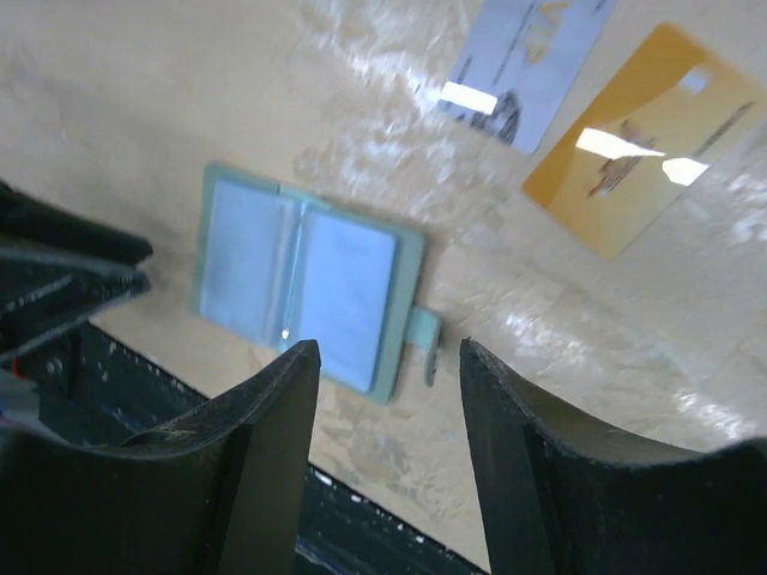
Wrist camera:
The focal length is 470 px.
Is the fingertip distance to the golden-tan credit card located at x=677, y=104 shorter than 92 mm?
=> no
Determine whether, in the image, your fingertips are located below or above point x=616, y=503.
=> above
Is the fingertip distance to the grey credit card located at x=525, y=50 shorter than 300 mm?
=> yes
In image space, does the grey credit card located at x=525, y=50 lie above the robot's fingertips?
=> yes
